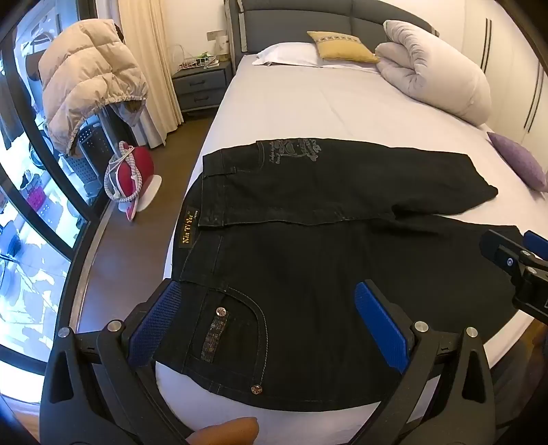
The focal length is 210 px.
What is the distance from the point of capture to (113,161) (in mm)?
1033

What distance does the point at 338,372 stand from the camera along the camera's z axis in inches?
6.38

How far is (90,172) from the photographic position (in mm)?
1325

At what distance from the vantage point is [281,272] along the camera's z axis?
23.5cm

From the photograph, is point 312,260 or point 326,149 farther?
point 326,149

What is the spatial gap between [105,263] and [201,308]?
128.4 centimetres

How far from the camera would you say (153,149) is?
1.721 meters

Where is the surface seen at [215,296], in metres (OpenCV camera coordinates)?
(-0.058, 0.076, 0.218)

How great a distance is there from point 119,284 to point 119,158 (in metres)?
0.747

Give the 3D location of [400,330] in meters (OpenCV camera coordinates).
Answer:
(0.050, 0.040, 0.063)

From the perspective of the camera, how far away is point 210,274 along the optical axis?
0.232 metres

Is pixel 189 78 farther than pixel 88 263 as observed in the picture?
Yes

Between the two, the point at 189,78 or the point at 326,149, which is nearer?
the point at 326,149

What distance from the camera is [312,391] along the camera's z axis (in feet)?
0.499

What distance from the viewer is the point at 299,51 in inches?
47.95

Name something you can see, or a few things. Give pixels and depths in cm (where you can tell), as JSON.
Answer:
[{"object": "rolled duvet", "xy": [435, 72]}, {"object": "nightstand", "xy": [200, 86], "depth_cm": 163.1}, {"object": "yellow cushion", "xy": [340, 46]}, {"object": "white pillow", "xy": [288, 54], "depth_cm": 122.1}, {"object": "garment steamer", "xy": [134, 171], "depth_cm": 105.1}, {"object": "puffer jacket", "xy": [86, 75]}]

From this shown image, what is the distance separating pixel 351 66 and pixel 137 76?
1449 mm

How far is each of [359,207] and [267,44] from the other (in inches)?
79.66
